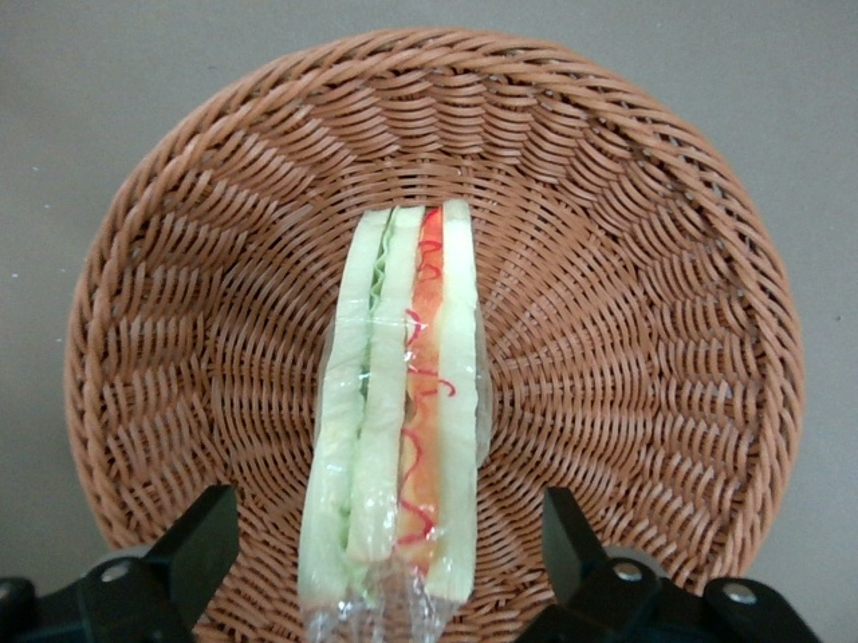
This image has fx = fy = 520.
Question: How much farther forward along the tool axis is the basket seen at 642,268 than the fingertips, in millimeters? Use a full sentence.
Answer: The axial distance from the jaws to the basket seen at 642,268 is 83 millimeters.

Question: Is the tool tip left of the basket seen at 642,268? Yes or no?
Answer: yes

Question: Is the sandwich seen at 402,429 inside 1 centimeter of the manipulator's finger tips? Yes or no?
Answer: no

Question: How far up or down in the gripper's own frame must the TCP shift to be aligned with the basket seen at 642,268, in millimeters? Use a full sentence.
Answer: The up/down move of the end effector in its own frame that lines it up with the basket seen at 642,268 is 67 millimeters up.

